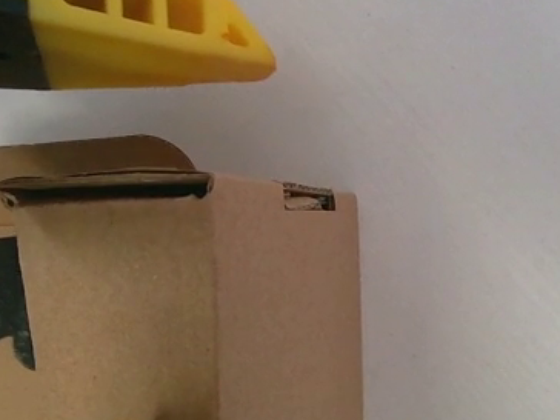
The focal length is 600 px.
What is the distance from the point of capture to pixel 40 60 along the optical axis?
0.372ft

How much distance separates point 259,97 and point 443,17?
0.060 meters

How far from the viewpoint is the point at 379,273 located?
18.0 centimetres

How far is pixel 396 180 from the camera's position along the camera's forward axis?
0.179 meters

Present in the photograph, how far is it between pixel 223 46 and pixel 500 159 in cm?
8.7

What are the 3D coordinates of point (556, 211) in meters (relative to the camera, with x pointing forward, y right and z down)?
(0.166, 0.075, 0.001)

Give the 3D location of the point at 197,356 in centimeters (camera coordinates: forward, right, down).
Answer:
(9.7, -1.3, 2.4)

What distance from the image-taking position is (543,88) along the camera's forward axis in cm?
16.8

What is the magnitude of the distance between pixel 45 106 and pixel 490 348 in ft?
0.561

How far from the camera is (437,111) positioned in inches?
6.94

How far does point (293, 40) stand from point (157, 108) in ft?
0.168

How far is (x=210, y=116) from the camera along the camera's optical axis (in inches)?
7.79

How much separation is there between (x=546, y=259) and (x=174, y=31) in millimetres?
116

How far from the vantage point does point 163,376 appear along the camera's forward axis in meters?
0.101

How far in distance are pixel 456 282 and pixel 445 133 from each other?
0.043m

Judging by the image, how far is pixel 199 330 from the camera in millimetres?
97

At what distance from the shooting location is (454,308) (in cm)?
17.3

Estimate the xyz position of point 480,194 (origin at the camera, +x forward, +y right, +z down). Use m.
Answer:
(0.172, 0.057, -0.004)
